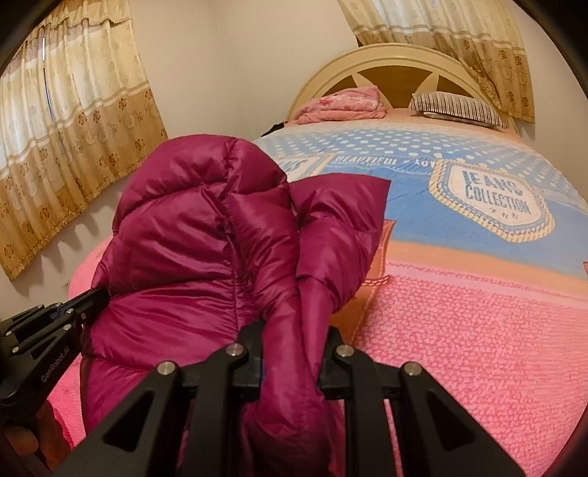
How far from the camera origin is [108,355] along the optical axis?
3.77 inches

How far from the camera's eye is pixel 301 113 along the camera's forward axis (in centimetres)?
126.3

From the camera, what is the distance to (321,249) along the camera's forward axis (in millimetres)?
107

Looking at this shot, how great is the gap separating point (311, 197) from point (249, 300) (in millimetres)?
71

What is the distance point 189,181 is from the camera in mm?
138

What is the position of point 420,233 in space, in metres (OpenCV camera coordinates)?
(0.193, -0.025, 0.285)

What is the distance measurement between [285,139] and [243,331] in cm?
103.0

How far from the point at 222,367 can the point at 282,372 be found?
0.020 meters

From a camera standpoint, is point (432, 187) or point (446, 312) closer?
point (446, 312)

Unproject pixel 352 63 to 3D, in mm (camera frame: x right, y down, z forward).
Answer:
(484, -1385, 1183)

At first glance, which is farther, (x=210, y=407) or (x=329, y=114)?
(x=329, y=114)

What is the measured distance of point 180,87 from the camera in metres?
1.304

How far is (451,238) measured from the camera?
260 millimetres

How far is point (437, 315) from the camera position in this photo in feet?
0.605

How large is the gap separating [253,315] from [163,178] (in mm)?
114

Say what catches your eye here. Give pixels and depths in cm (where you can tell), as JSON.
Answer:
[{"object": "cream headboard", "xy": [397, 59]}, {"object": "folded pink blanket", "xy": [346, 105], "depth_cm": 110.2}, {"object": "jacket", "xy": [206, 250], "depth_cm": 12.9}, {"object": "striped pillow", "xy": [456, 108], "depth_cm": 82.8}]

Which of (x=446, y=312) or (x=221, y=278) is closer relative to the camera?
(x=221, y=278)

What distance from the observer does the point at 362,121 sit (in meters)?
1.013
